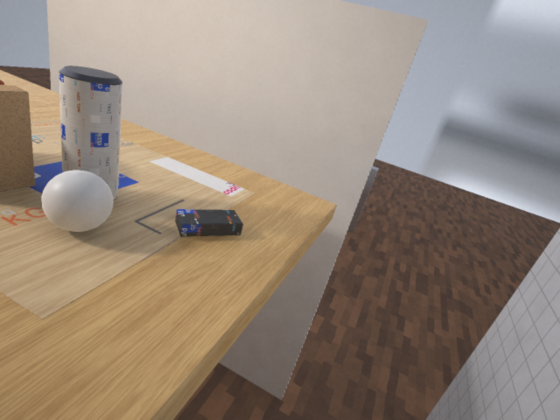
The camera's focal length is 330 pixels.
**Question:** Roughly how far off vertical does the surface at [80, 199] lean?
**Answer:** 30°

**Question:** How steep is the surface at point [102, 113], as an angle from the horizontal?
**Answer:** 90°

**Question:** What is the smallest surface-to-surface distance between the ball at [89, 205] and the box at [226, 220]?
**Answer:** 6.4 centimetres

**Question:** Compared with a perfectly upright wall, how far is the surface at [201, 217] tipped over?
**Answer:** 90°

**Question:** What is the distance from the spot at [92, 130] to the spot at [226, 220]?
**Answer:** 15.7 centimetres

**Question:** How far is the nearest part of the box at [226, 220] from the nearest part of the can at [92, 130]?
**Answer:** 7.2 centimetres

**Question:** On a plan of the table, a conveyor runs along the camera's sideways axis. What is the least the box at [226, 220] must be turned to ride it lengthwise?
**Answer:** 25°

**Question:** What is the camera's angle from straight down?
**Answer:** 65°

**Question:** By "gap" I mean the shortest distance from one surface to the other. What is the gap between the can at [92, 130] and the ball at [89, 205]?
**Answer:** 1.0 centimetres

